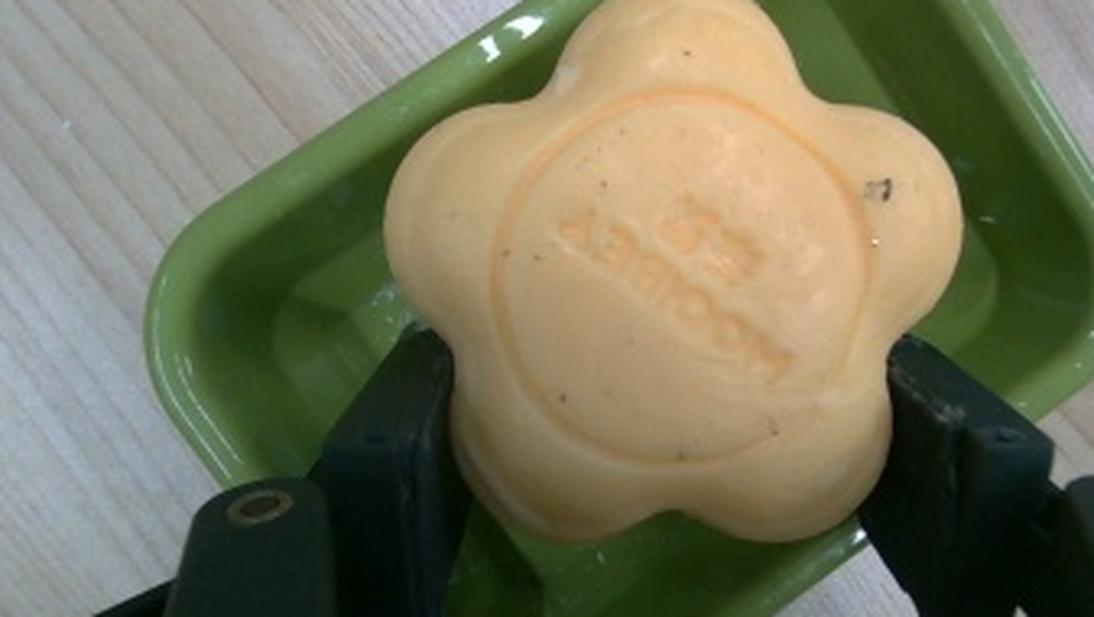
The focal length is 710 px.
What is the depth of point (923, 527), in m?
0.073
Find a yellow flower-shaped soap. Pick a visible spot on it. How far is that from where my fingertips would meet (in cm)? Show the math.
Where the fingertips would meet: pixel (671, 394), depth ≈ 11.2 cm
Yellow flower-shaped soap: pixel (676, 228), depth ≈ 6.1 cm
Ahead = object depth - fingertip depth = 6.1 - 11.2 = -5.1 cm
Right of the fingertips ≈ -0.4 cm
Down from the fingertips ≈ -1.7 cm
Total distance = sqrt(ahead^2 + right^2 + down^2) = sqrt((-5.1)^2 + (-0.4)^2 + (-1.7)^2) = 5.4 cm
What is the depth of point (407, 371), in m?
0.079
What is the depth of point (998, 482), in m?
0.066
